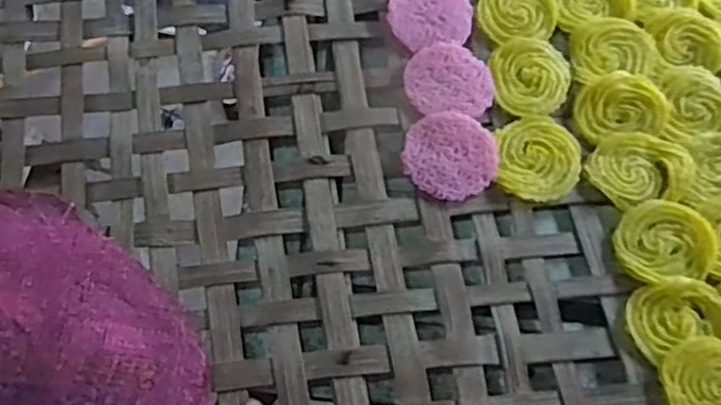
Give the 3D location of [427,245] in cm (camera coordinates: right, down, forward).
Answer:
(5.2, 3.7, 57.7)

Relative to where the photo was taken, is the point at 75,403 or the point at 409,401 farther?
the point at 409,401

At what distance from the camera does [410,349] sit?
53.9cm

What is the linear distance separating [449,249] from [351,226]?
3.25 inches

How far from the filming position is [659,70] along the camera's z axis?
2.180 feet

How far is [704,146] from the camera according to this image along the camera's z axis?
2.086ft

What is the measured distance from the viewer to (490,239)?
1.903 ft

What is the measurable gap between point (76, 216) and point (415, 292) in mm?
290

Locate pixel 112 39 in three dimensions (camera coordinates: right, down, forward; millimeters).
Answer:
(-234, -153, 606)

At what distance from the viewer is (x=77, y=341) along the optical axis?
0.48 meters

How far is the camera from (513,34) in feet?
2.17

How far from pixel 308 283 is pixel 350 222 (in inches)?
2.44

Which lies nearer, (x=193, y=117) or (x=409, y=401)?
(x=409, y=401)

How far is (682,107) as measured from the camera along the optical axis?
0.65 meters

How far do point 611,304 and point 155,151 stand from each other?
399mm

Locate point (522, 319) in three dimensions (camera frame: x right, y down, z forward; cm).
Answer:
(12.5, 9.4, 56.4)

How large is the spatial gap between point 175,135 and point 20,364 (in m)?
0.23

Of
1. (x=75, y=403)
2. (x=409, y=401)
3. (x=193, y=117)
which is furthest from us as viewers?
(x=193, y=117)

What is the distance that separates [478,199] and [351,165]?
0.11 m

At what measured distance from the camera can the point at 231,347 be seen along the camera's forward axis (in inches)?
20.60

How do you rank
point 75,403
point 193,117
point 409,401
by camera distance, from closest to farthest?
1. point 75,403
2. point 409,401
3. point 193,117

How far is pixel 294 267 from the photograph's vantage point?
0.55 m
